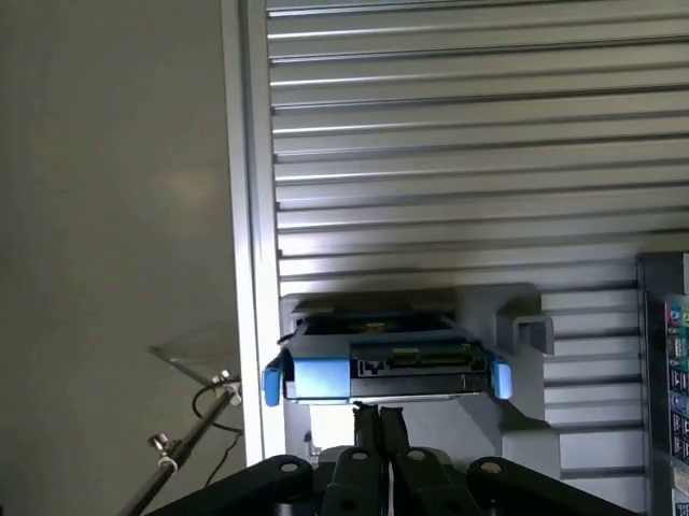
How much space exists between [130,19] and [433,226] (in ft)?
4.174

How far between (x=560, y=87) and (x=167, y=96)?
1134 millimetres

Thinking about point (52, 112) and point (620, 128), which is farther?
point (52, 112)

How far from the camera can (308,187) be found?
0.354m

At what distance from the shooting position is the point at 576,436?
35.6cm

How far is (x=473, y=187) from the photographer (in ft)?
1.159

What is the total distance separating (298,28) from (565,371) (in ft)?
1.202

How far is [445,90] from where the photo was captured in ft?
1.153

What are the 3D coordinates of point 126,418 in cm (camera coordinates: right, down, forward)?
(-63.2, 45.4, 122.0)

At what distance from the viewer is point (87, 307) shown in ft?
3.987

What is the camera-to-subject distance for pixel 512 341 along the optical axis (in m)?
0.312

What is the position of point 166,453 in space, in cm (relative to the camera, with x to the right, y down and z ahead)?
(-22.8, 24.5, 54.0)

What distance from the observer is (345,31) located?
35.2 cm

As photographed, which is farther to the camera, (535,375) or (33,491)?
(33,491)

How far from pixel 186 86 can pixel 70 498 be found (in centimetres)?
125.1

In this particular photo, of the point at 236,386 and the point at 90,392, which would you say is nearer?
the point at 236,386

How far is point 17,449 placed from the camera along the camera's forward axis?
4.043 ft
